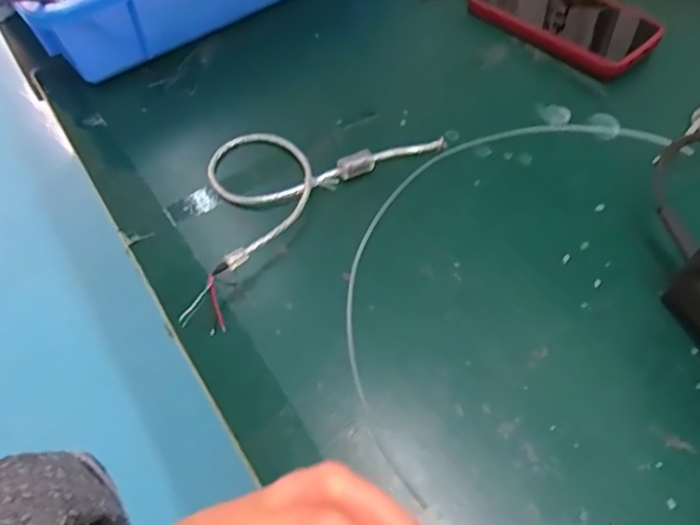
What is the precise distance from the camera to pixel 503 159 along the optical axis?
0.436 meters

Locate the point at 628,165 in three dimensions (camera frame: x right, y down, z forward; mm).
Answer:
(210, -73, 419)

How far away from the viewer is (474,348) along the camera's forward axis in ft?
1.143

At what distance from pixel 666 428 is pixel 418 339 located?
14.9cm

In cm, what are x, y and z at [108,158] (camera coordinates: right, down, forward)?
(-21.2, -9.2, 48.7)

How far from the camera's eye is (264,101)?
1.722 feet

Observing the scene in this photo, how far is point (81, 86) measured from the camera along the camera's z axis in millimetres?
486

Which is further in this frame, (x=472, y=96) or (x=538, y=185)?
(x=472, y=96)

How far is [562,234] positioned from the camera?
0.391 metres

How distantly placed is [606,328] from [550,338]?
3.7cm

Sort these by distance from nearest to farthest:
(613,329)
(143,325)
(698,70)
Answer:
(613,329)
(698,70)
(143,325)

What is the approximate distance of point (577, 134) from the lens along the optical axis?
1.465ft

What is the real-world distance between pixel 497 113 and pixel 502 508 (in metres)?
0.402

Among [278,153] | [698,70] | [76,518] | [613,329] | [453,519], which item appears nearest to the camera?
[76,518]

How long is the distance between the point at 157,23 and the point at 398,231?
275mm

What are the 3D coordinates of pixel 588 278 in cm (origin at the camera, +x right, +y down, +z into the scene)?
(16.0, 1.1, 37.3)

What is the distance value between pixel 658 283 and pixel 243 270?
0.280m

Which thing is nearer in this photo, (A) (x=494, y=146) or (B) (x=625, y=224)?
(B) (x=625, y=224)

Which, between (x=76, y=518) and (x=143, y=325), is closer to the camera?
(x=76, y=518)

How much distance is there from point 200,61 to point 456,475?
1.322ft

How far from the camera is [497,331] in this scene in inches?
13.91

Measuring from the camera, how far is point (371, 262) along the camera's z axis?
1.264ft

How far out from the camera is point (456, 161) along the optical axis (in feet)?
1.418
